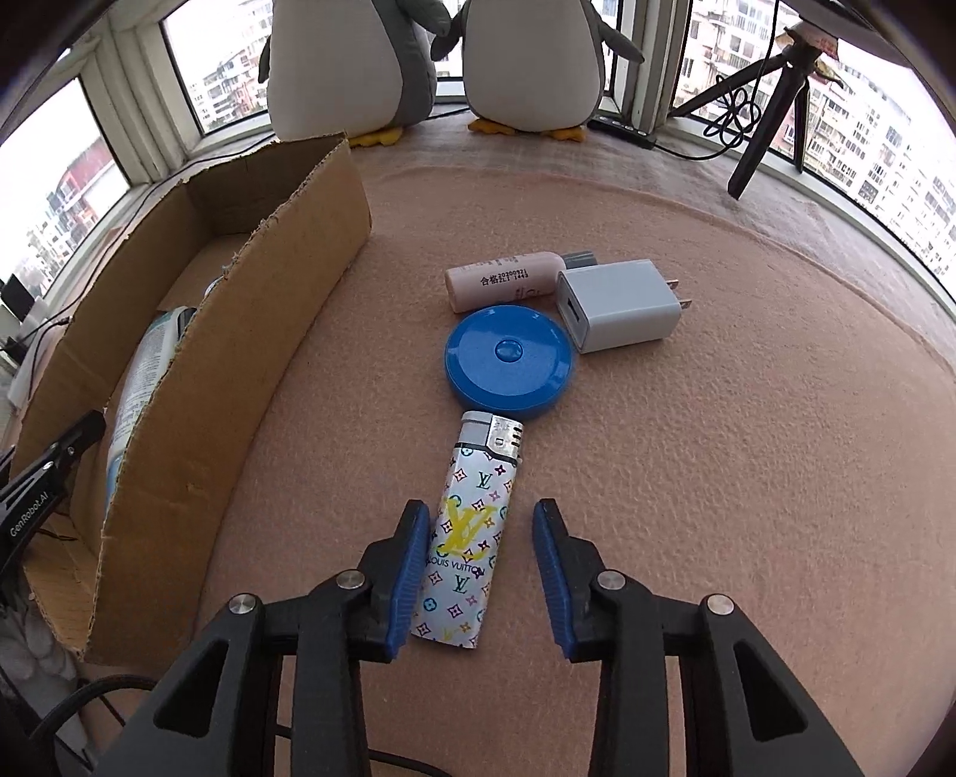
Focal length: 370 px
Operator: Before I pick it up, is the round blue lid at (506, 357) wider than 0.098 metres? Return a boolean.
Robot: false
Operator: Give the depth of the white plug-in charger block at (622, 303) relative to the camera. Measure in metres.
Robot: 0.138 metres
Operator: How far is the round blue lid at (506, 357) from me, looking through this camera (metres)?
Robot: 0.139 metres
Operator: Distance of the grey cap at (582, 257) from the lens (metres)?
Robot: 0.159 metres
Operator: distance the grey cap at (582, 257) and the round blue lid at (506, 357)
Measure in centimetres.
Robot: 6.8 centimetres
